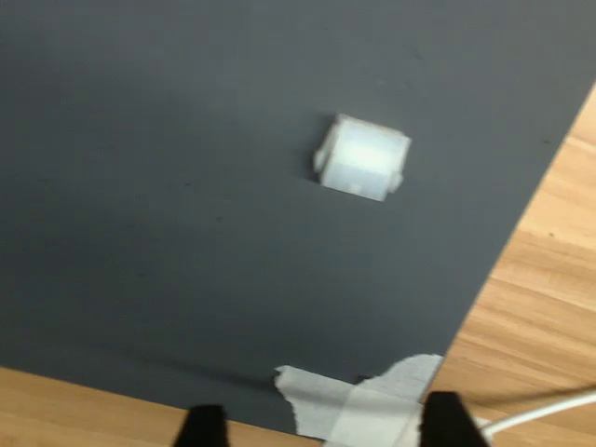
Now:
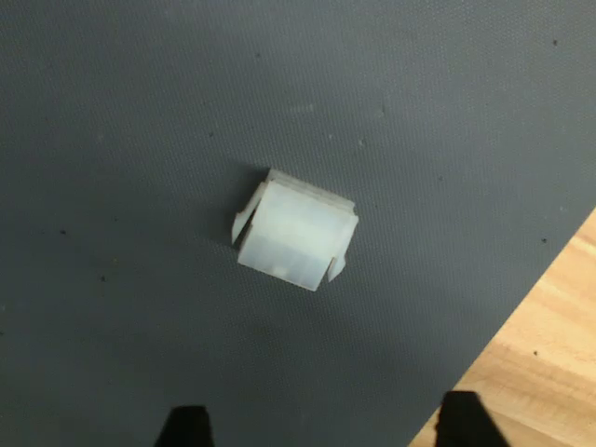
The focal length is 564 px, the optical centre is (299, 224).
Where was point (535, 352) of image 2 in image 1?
[551, 234]
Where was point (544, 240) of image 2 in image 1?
[546, 142]
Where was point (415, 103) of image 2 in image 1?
[439, 49]
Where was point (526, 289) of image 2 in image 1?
[538, 183]
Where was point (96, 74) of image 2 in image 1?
[206, 59]
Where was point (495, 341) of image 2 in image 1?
[519, 229]
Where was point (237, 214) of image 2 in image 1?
[315, 151]
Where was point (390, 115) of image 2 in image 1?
[422, 61]
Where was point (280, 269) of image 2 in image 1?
[355, 186]
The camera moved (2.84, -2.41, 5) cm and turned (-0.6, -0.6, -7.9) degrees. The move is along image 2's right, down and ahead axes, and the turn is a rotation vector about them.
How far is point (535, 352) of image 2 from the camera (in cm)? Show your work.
In image 1: (551, 234)
Lens distortion: small
Corrected for the turn = (551, 234) rotated by (0.6, 0.6, 7.9) degrees = (555, 263)
Shift in y = 263 - 352 = -89 px
Pixels from centre = 263 - 224 = 39 px
Depth = (focal length * move down - pixels from centre * move ahead) / shift = (564 * (-2.41) - 39 * 5) / (-89) = (-1359.24 - 195) / (-89) = -1554.24 / (-89) = 17.5 cm
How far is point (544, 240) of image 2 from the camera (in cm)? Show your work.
In image 1: (546, 142)
Lens distortion: small
Corrected for the turn = (546, 142) rotated by (0.6, 0.6, 7.9) degrees = (563, 171)
Shift in y = 171 - 240 = -69 px
Pixels from centre = 171 - 224 = -53 px
Depth = (focal length * move down - pixels from centre * move ahead) / shift = (564 * (-2.41) - (-53) * 5) / (-69) = (-1359.24 - (-265)) / (-69) = -1094.24 / (-69) = 15.9 cm
